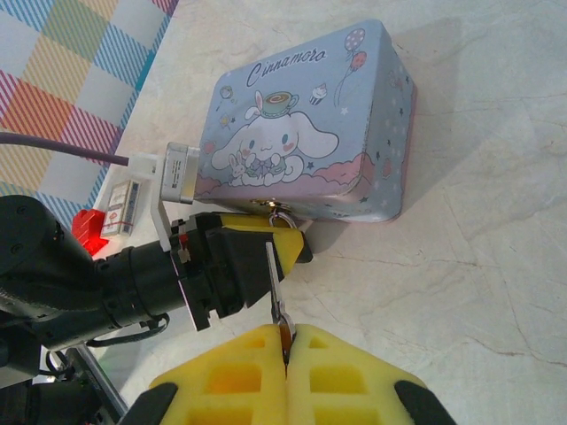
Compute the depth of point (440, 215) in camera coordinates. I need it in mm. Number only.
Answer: 245
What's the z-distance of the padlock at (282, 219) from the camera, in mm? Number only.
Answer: 297
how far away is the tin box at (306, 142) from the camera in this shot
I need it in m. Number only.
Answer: 0.243
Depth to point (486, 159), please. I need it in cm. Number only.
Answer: 23.6
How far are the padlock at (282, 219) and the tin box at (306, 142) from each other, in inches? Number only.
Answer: 3.1
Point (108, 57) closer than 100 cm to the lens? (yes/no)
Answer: Yes.
